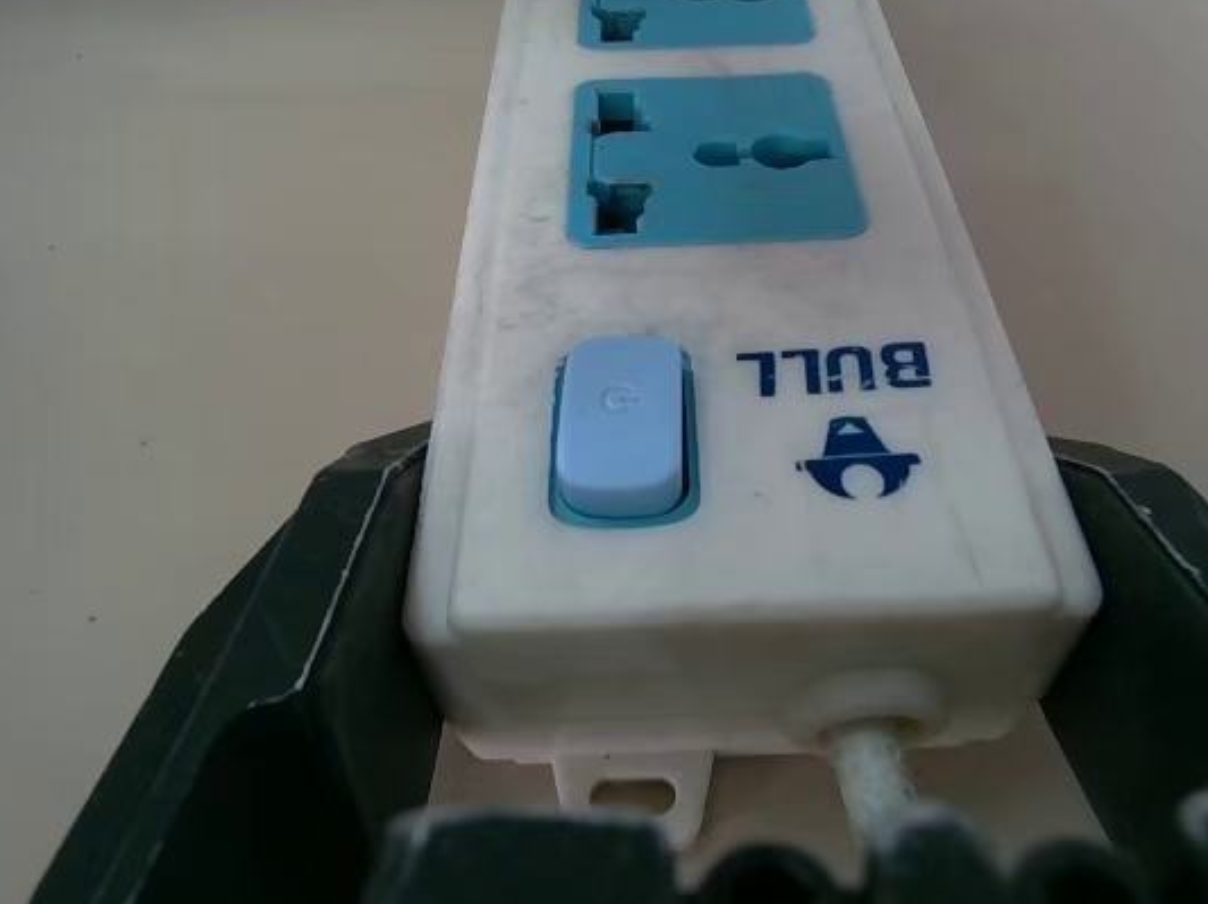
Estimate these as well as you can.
Give me the width of the small blue switch, please. Reply in plain English.

A gripper closing on the small blue switch needs an opening of about 10 mm.

For this image, determine the depth of the small blue switch. Reply in plain English.

From the look of it, the small blue switch is 75 mm from the camera.

For this image, determine the depth of the power strip. Reply in plain English.

The power strip has a depth from the camera of 70 mm.

